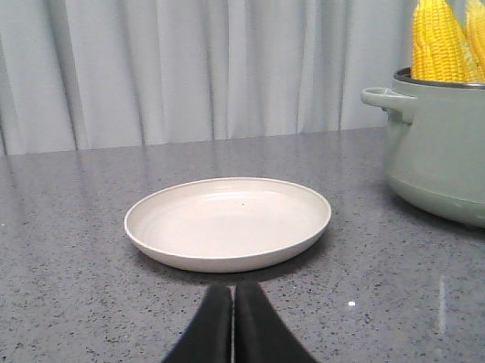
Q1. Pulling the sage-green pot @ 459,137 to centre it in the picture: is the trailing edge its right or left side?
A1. Right.

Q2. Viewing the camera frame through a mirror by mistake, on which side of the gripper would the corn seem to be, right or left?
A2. Left.

